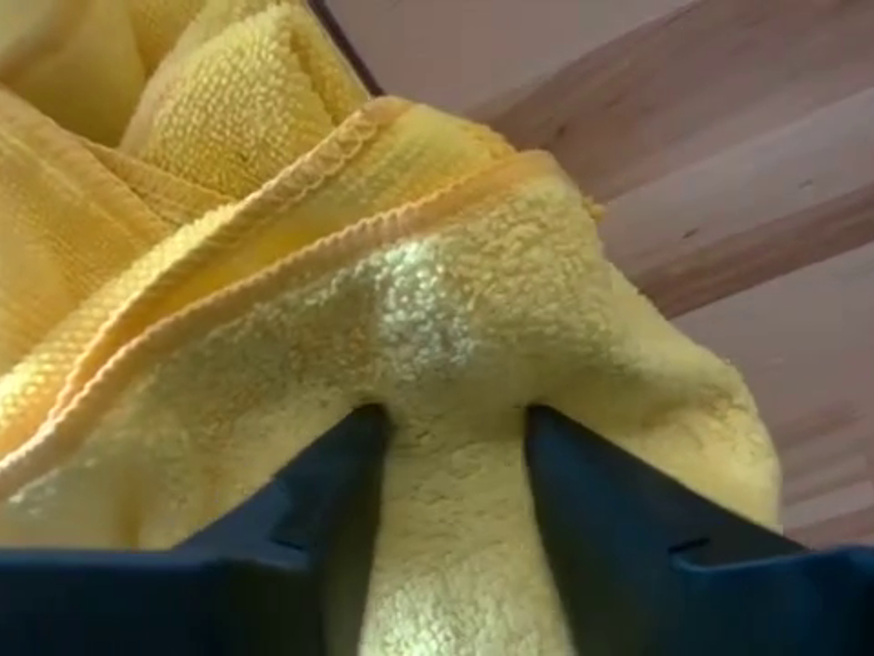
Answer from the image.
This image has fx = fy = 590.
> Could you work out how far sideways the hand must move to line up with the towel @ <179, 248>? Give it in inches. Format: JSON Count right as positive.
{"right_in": -1.8}
